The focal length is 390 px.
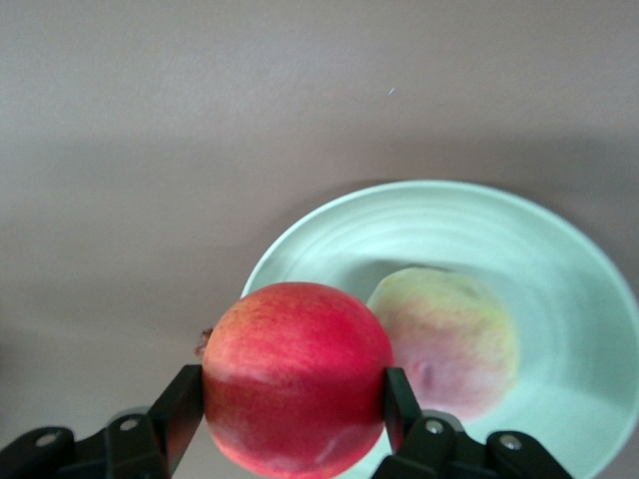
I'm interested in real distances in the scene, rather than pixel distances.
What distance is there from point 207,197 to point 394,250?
12.2cm

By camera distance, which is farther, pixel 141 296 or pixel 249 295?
pixel 141 296

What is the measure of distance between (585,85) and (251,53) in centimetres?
17.2

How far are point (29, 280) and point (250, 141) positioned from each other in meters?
0.22

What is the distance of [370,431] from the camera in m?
0.14

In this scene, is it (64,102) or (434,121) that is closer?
(434,121)

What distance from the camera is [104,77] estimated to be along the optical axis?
0.774ft

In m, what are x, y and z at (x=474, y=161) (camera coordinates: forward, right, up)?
(0.206, 0.082, 0.043)

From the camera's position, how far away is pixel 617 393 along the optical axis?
210 millimetres

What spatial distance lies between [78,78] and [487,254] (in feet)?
0.88

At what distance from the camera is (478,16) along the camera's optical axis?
7.36 inches

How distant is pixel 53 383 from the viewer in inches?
12.91

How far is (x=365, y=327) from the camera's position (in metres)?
0.15

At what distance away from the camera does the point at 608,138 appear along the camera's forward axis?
0.19 metres

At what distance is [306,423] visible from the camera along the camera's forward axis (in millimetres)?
131

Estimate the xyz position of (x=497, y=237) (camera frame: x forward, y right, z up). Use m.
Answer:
(0.206, 0.094, 0.002)

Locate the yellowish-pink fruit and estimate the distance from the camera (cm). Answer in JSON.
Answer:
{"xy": [449, 339], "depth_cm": 18.2}

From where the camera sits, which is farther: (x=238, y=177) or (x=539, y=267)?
(x=238, y=177)

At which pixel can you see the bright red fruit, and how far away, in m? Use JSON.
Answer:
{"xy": [298, 374], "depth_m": 0.133}
